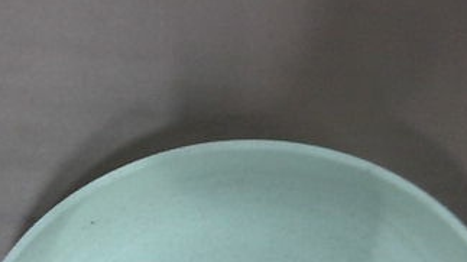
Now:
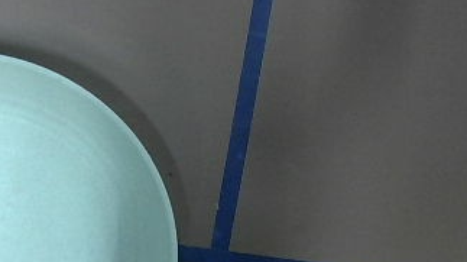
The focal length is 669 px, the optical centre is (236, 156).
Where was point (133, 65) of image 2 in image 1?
[443, 124]
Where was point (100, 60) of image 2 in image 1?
[396, 120]
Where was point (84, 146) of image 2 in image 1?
[380, 245]
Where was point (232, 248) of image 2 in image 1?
out of view
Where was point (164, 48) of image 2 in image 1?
out of view
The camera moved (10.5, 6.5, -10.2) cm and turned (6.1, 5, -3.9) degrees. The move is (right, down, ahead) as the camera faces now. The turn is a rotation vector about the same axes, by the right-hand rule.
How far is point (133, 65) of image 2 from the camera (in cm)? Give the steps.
Same point in image 1: (443, 124)
Lens distortion: small
Without the rotation = (443, 124) rotated by (-6.1, -5, 3.9) degrees = (380, 207)
Parallax in x = 380 - 133 = 247 px
Pixels from centre = 380 - 236 = 144 px
Depth = (focal length · move right - pixels from centre · move ahead) / parallax = (669 · 10.5 - 144 · (-10.2)) / 247 = (7024.5 - (-1468.8)) / 247 = 8493.3 / 247 = 34.4 cm
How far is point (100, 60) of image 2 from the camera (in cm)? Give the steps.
Same point in image 1: (396, 120)
Lens distortion: small
Without the rotation = (396, 120) rotated by (-6.1, -5, 3.9) degrees = (335, 200)
Parallax in x = 335 - 100 = 235 px
Pixels from centre = 335 - 236 = 99 px
Depth = (focal length · move right - pixels from centre · move ahead) / parallax = (669 · 10.5 - 99 · (-10.2)) / 235 = (7024.5 - (-1009.8)) / 235 = 8034.3 / 235 = 34.2 cm
